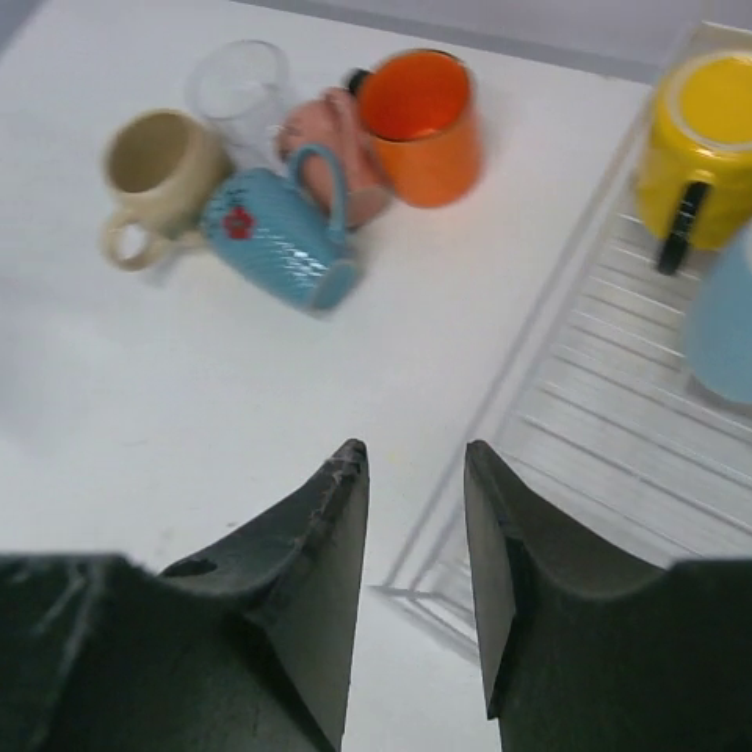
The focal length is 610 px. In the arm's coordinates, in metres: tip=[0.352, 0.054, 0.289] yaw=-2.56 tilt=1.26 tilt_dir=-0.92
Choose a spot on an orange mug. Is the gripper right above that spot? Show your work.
Orange mug: at (417, 97)
Where the gripper would land: (511, 554)
Error right in the image ≈ -0.052 m
Error up in the image ≈ 0.347 m
Image right, in the arm's axes = (cos(yaw), sin(yaw)) = (cos(-2.56), sin(-2.56)) = (-0.836, -0.549)
Image up, in the arm's axes = (-sin(yaw), cos(yaw)) = (0.549, -0.836)
Move = error right × image right + error up × image up = -0.052 × (-0.836, -0.549) + 0.347 × (0.549, -0.836) = (0.234, -0.262) m
New position = tip + move = (0.352, 0.054) + (0.234, -0.262) = (0.586, -0.208) m
Length of the move = √(0.234² + (-0.262)²) = 0.351 m
Lined up (within 0.02 m)? 0.351 ≥ 0.02, so no
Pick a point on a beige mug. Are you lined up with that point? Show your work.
Beige mug: at (185, 171)
Where the gripper would land: (511, 554)
Error right in the image ≈ -0.228 m
Error up in the image ≈ 0.283 m
Image right, in the arm's axes = (cos(yaw), sin(yaw)) = (cos(-2.56), sin(-2.56)) = (-0.836, -0.549)
Image up, in the arm's axes = (-sin(yaw), cos(yaw)) = (0.549, -0.836)
Move = error right × image right + error up × image up = -0.228 × (-0.836, -0.549) + 0.283 × (0.549, -0.836) = (0.346, -0.111) m
New position = tip + move = (0.352, 0.054) + (0.346, -0.111) = (0.698, -0.057) m
Length of the move = √(0.346² + (-0.111)²) = 0.363 m
Lined up (within 0.02 m)? 0.363 ≥ 0.02, so no
